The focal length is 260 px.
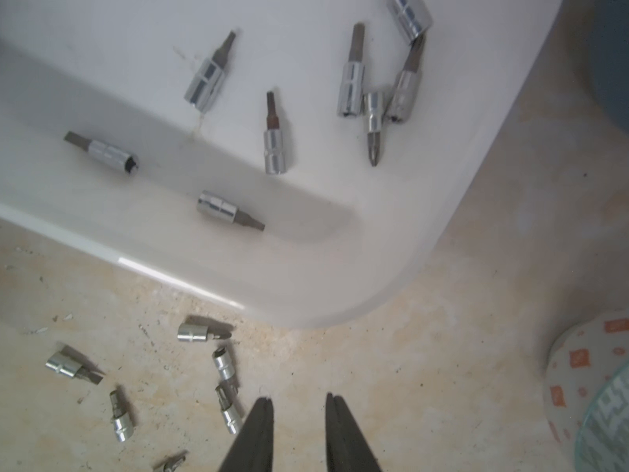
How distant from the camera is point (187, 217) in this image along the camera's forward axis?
0.466 ft

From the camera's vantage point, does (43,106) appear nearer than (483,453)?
Yes

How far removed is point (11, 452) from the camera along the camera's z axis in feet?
0.62

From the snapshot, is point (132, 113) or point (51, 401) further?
point (51, 401)

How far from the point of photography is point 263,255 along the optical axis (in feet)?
0.47

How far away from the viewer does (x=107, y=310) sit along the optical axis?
0.17 metres

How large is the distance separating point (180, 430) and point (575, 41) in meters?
0.33

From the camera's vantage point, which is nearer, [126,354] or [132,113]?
[132,113]

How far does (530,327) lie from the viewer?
178 mm

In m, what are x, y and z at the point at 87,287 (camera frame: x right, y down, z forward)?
(-0.149, 0.031, 0.164)

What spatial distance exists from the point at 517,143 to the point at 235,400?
0.763 ft

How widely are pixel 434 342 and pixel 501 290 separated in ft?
0.17

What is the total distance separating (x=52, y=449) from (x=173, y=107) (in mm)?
262

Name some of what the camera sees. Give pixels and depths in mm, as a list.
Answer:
- patterned bowl (596, 386): 130 mm

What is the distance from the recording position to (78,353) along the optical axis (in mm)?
173

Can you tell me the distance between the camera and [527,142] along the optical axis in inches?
6.04

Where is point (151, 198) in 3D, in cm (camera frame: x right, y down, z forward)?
(-8.9, -1.9, 14.0)

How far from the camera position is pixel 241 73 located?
13.9 centimetres
